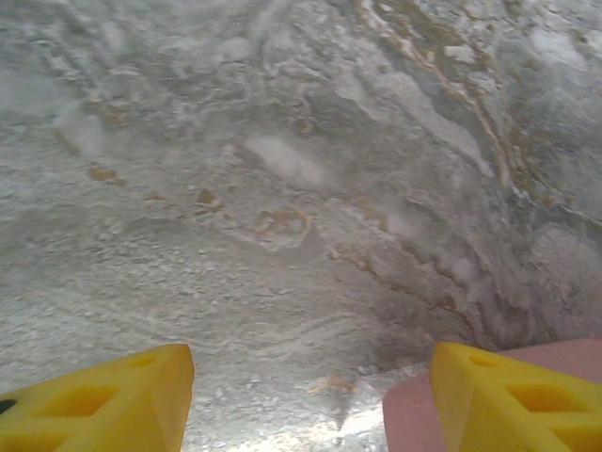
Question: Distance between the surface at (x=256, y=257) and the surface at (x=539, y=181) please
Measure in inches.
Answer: The Euclidean distance from the surface at (x=256, y=257) to the surface at (x=539, y=181) measures 5.9 inches.

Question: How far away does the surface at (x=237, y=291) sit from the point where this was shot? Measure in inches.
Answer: The depth of the surface at (x=237, y=291) is 5.4 inches.

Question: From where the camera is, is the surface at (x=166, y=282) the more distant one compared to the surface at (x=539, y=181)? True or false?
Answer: false

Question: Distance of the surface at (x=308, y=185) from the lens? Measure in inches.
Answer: From where the picture was taken, the surface at (x=308, y=185) is about 5.7 inches away.

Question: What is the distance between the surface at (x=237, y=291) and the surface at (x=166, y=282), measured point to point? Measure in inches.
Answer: In the real scene, the surface at (x=237, y=291) and the surface at (x=166, y=282) are separated by 1.0 inches, point to point.

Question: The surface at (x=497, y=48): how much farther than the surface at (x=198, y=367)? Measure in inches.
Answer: Behind the surface at (x=198, y=367), at a greater camera distance, sits the surface at (x=497, y=48), by 1.6 inches.

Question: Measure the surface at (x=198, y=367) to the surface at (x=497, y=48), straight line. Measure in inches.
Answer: The estimated distance from the surface at (x=497, y=48) to the surface at (x=198, y=367) is 7.6 inches.

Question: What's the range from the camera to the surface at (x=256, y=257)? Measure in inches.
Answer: From where the picture was taken, the surface at (x=256, y=257) is about 5.5 inches away.

